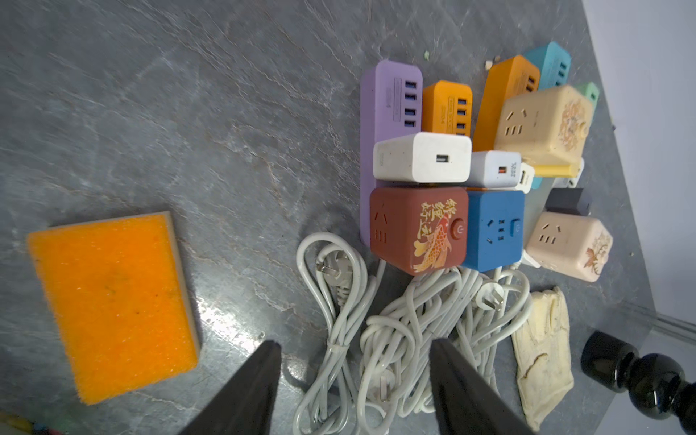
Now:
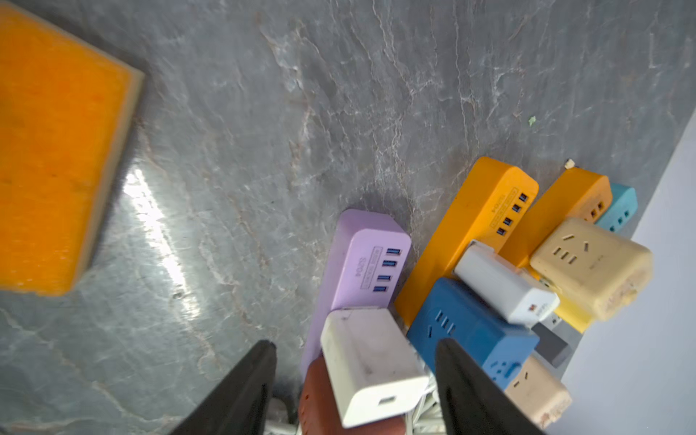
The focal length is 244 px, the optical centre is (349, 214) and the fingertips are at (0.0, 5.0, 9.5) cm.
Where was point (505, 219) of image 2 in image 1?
[457, 125]
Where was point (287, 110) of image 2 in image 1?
[256, 174]
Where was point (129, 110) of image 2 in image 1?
[172, 235]
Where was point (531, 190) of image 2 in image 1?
[465, 93]
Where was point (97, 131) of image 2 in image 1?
[163, 257]
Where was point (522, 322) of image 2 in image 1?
[502, 184]
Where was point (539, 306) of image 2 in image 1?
[509, 167]
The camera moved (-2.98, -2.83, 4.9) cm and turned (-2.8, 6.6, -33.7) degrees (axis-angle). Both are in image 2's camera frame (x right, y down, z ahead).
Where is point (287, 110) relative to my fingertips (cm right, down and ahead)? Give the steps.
In image 1: (256, 174)
Lens distortion: small, but non-square pixels can throw off triangulation
Depth by eye: about 14.7 cm
Right of the camera: about -3.8 cm
Down from the camera: about -5.8 cm
From the fingertips = (right, down, depth) - fingertips = (-3.8, -5.8, 14.7) - (0.0, 5.0, 9.5) = (-3.8, -10.8, 5.2) cm
Would closing now pinch that exact spot? no
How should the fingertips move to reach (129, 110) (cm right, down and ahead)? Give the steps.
In image 1: (172, 235)
Lens distortion: small, but non-square pixels can throw off triangulation
Depth by eye: about 11.5 cm
Right of the camera: about -10.4 cm
Down from the camera: about -4.6 cm
From the fingertips = (right, down, depth) - fingertips = (-10.4, -4.6, 11.5) - (0.0, 5.0, 9.5) = (-10.4, -9.6, 2.0) cm
Would closing now pinch that exact spot? no
